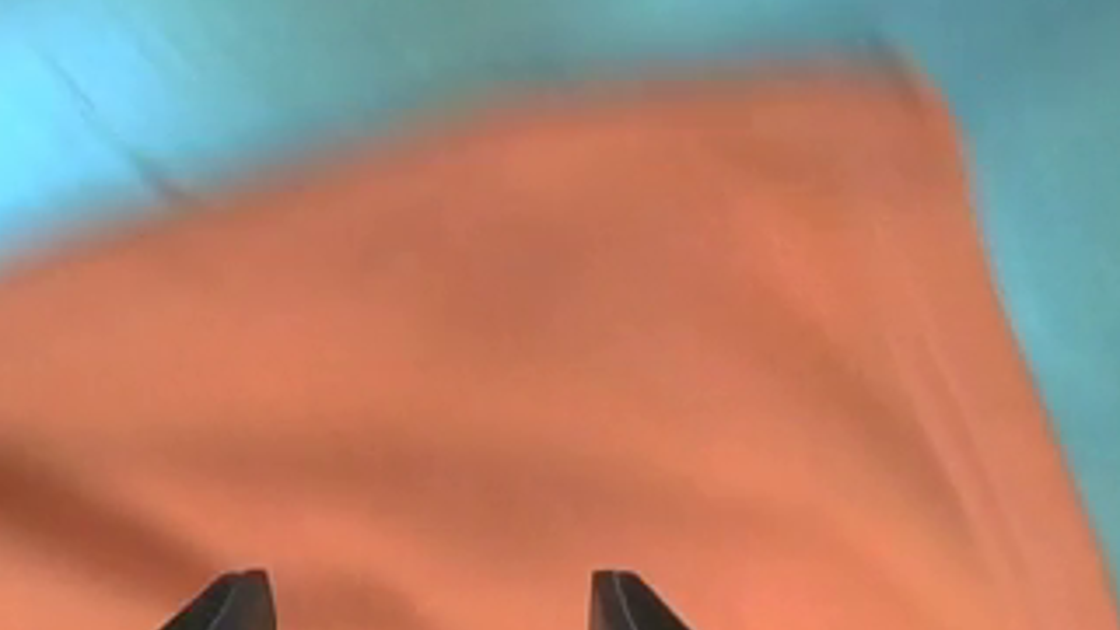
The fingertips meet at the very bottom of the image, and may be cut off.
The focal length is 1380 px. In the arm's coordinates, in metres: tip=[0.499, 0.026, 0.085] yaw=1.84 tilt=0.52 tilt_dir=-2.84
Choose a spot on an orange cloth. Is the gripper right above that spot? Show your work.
Orange cloth: at (677, 330)
Going straight down, the gripper lands at: (450, 406)
Gap right in the picture ≈ 0.034 m
Gap up in the picture ≈ 0.011 m
Picture right, in the arm's axes = (cos(yaw), sin(yaw)) = (cos(1.84), sin(1.84)) = (-0.266, 0.964)
Picture up, in the arm's axes = (-sin(yaw), cos(yaw)) = (-0.964, -0.266)
Move = gap right * picture right + gap up * picture up = 0.034 * (-0.266, 0.964) + 0.011 * (-0.964, -0.266) = (-0.020, 0.030) m
New position = tip + move = (0.499, 0.026) + (-0.020, 0.030) = (0.479, 0.056) m
Distance to move = sqrt((-0.020)^2 + 0.030^2) = 0.036 m
Lined up (within 0.02 m)? 0.036 >= 0.02, so no
